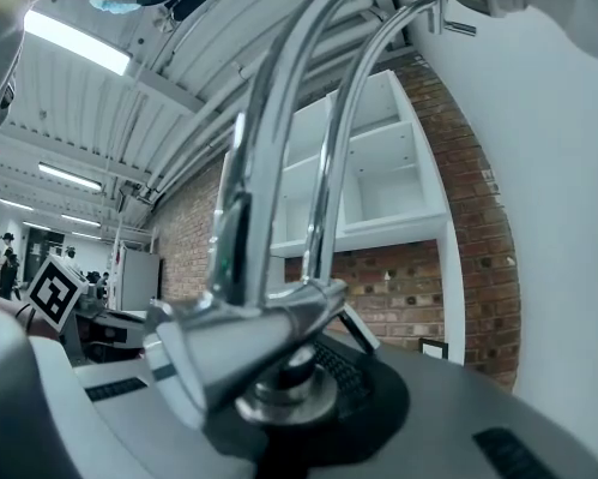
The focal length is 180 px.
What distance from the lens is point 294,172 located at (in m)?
0.728

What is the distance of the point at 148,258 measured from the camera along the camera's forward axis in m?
2.134

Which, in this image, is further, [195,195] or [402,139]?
[195,195]

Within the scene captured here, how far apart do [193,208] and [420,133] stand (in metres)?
2.178

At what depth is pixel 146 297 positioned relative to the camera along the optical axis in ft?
6.633

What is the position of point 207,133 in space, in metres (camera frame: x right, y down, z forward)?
(-0.888, -1.016, 1.519)

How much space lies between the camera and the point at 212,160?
6.266 feet

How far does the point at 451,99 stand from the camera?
0.609 meters

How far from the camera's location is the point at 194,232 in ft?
5.845

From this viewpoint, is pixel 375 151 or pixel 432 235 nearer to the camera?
pixel 432 235

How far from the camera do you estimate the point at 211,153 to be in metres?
1.906

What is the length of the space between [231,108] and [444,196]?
162.6 centimetres

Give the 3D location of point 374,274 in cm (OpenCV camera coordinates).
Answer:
(32.1, 14.9, 72.5)

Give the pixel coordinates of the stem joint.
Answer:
[251, 349]

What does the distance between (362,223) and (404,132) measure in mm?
341

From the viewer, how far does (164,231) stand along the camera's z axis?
2.484m

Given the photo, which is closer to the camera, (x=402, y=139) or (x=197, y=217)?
(x=402, y=139)

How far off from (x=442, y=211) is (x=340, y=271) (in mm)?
527
